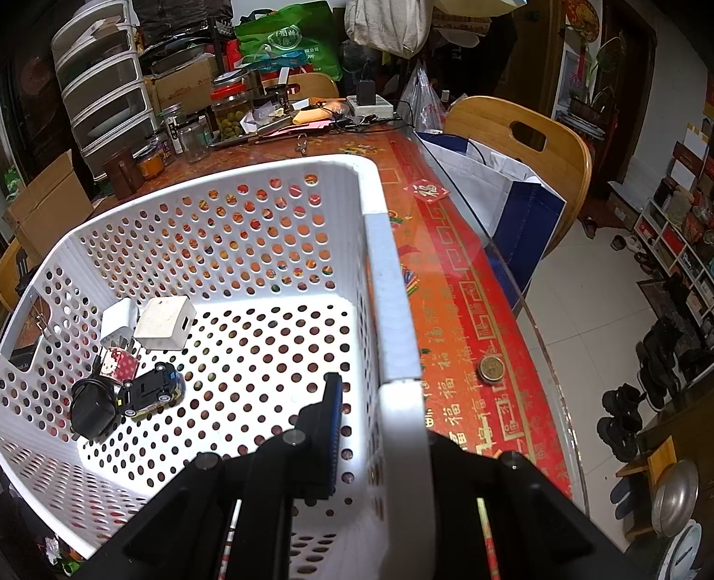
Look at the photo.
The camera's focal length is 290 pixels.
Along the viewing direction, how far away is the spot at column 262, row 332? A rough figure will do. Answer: About 22 centimeters.
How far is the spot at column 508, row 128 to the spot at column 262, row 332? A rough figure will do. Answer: About 65 centimeters.
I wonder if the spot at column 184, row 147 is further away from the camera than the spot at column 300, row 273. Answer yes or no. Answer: Yes.
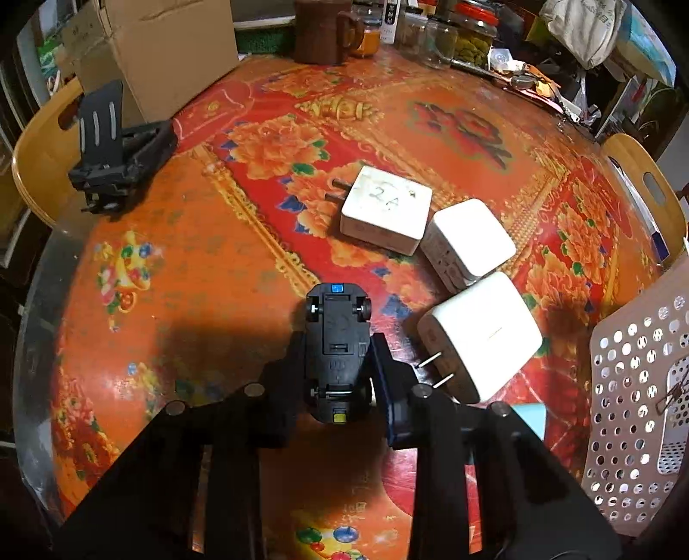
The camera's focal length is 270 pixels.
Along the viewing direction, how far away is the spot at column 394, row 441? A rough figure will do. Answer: About 6 centimeters.
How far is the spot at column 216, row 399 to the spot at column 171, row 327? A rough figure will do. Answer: About 5 centimeters.
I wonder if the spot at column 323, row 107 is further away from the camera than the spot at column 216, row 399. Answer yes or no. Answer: Yes.
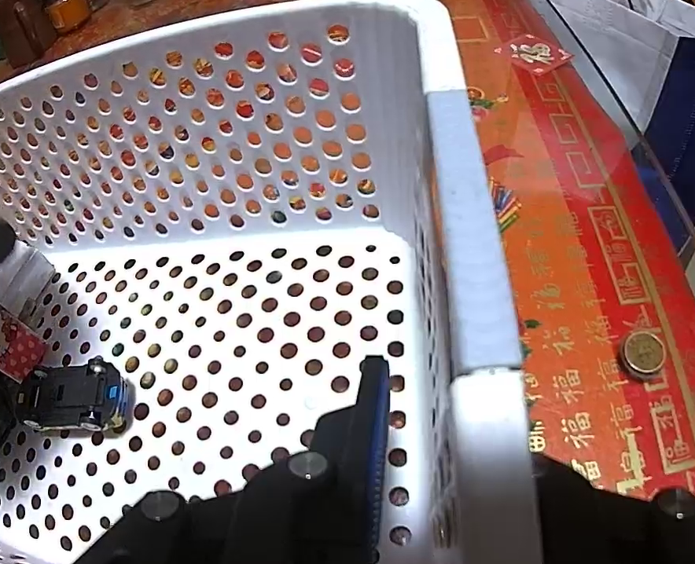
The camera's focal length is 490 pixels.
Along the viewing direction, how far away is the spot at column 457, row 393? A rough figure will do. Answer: About 7 centimeters.
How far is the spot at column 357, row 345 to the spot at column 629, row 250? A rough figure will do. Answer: About 15 centimeters.
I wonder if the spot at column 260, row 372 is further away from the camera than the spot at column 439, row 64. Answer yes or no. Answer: Yes.
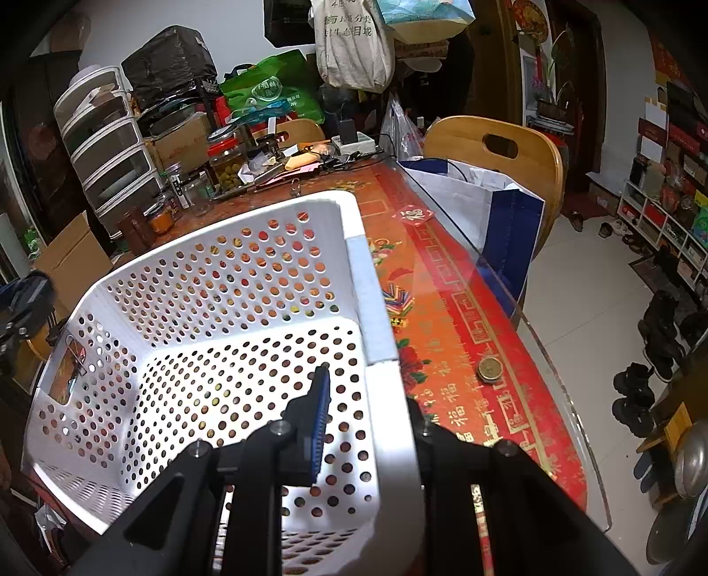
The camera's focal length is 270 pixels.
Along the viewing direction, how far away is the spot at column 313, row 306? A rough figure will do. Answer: About 24 centimeters.
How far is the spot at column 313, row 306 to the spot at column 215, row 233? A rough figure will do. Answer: About 11 centimeters.
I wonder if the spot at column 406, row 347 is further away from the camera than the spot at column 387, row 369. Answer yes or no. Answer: Yes.
